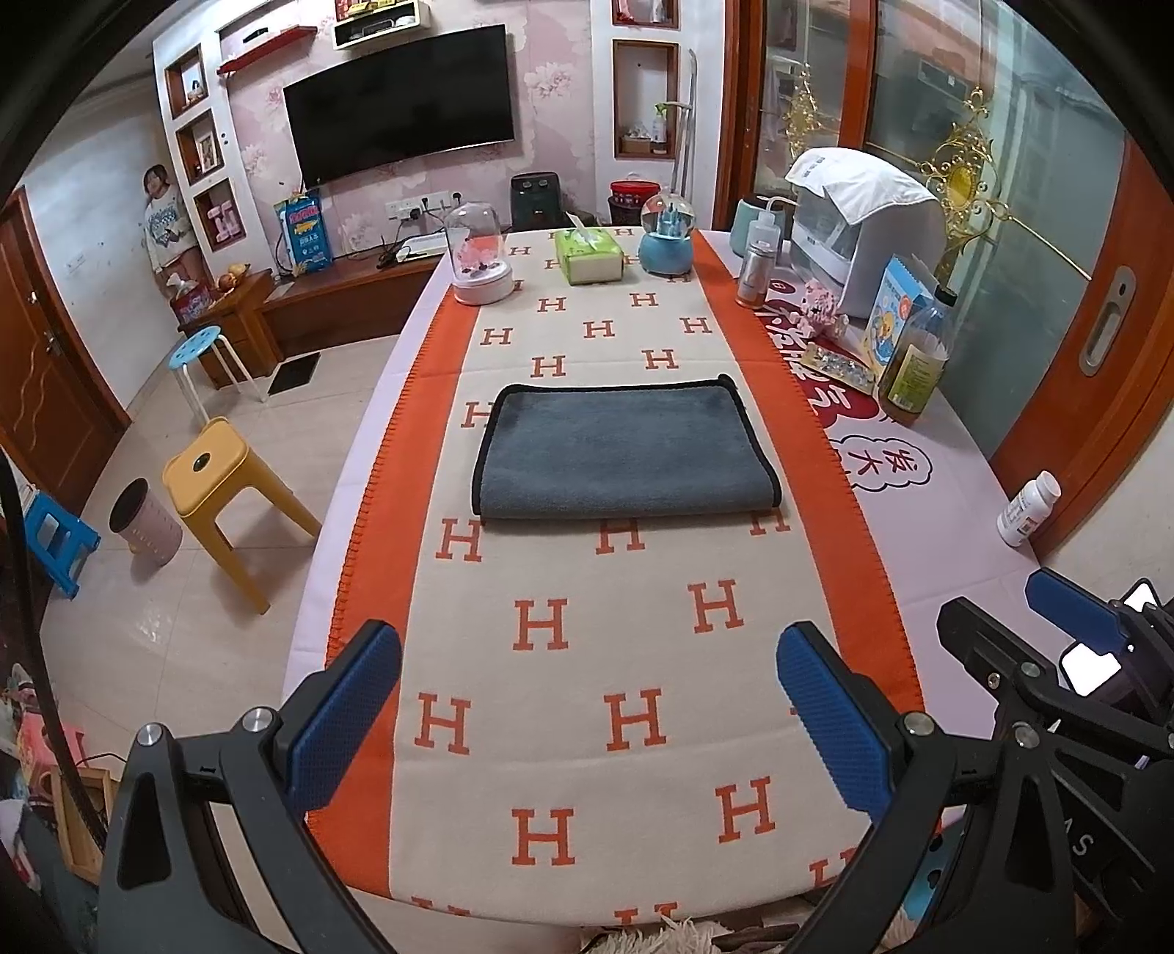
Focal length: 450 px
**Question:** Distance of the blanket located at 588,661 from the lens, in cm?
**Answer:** 34.4 cm

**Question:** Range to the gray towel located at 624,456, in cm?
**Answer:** 45.9 cm

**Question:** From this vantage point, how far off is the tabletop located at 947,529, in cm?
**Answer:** 40.2 cm

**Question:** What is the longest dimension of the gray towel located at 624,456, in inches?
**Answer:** 11.6 in

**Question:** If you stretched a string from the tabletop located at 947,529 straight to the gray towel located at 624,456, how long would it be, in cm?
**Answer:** 39.6 cm

